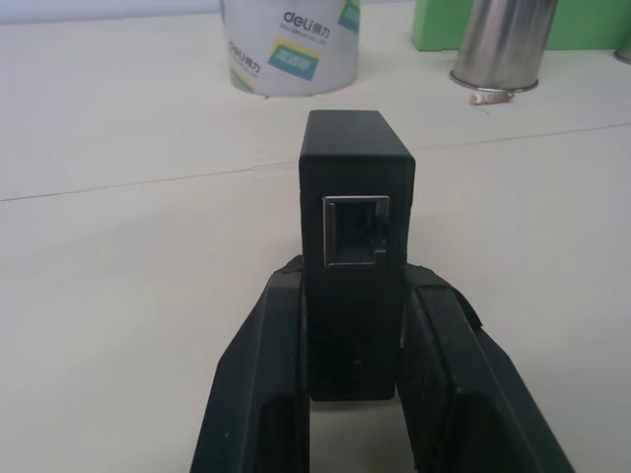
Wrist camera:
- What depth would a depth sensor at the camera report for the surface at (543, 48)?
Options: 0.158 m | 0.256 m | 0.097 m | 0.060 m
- 0.256 m
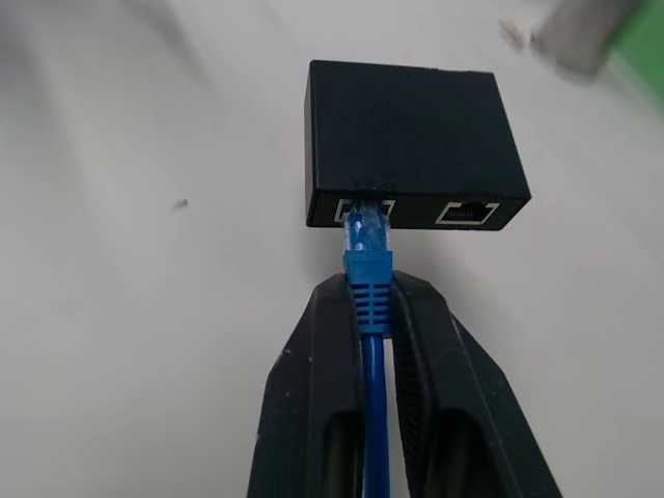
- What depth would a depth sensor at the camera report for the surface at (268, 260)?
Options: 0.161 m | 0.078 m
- 0.161 m
